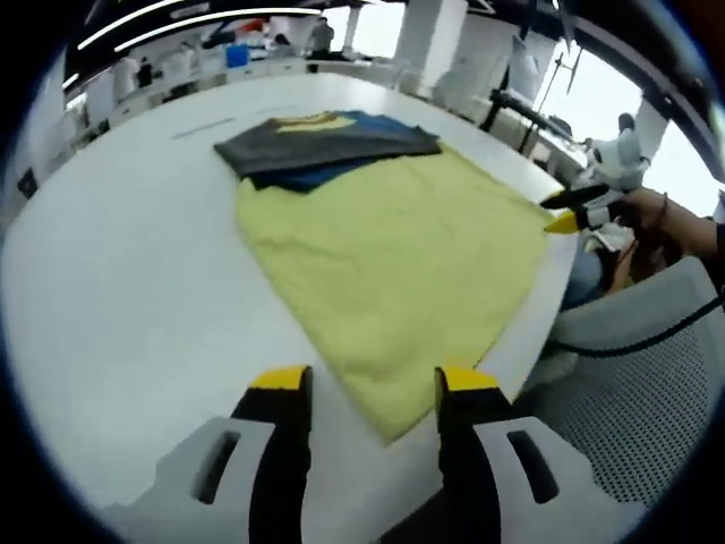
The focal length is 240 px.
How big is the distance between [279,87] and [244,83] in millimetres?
291

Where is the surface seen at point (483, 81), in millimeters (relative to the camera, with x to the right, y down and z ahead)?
(1960, -3291, 2946)

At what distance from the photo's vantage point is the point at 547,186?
1.372 ft

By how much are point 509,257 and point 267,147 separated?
318mm

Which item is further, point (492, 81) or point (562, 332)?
point (492, 81)

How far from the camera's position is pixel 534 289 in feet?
0.65

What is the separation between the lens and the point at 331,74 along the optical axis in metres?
0.87

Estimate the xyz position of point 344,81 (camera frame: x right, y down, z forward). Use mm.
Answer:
(-105, -735, 735)

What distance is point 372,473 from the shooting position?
93 millimetres

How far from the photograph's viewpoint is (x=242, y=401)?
0.07 m

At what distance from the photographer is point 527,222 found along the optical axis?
275 mm

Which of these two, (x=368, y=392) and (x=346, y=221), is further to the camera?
(x=346, y=221)

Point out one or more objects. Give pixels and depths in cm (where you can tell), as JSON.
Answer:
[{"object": "mesh chair", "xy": [634, 374]}, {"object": "white table", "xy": [125, 306]}, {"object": "yellow cloth", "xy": [385, 255], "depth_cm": 18.9}]

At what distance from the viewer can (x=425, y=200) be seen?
0.25m

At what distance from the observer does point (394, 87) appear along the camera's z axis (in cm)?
207.7

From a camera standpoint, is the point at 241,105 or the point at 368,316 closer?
the point at 368,316

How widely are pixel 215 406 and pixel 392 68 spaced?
2867mm

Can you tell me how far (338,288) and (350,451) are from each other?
104 mm
